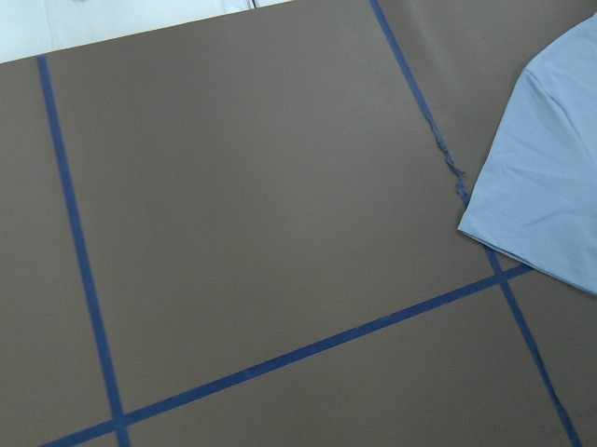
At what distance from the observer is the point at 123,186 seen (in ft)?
1.47

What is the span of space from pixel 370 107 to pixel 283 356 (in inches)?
11.67

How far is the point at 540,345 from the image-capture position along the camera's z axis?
1.477 feet

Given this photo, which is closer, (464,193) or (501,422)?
(501,422)

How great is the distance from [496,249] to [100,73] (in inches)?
18.86

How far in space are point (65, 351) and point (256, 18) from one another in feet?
1.39

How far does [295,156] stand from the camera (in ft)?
1.57

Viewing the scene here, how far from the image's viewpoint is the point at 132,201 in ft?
1.46

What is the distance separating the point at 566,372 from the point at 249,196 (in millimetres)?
376

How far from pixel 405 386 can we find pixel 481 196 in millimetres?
225

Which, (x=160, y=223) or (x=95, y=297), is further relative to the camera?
(x=160, y=223)

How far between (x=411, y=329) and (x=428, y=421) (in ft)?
0.29

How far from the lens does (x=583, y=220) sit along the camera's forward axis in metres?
0.49

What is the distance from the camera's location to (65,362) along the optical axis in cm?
39.7

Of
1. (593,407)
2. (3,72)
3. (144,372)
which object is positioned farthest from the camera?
(3,72)

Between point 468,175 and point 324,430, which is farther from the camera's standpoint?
point 468,175

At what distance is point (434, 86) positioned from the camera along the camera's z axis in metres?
0.53

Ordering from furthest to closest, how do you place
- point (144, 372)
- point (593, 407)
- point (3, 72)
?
1. point (3, 72)
2. point (593, 407)
3. point (144, 372)

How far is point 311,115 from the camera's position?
1.628 ft

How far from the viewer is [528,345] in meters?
0.45

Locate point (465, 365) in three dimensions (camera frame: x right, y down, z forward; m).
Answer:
(0.167, 0.140, 0.436)

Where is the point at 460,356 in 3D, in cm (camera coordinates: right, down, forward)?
(16.3, 13.2, 43.8)

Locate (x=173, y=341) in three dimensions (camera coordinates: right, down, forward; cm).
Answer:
(-11.9, 11.0, 41.3)
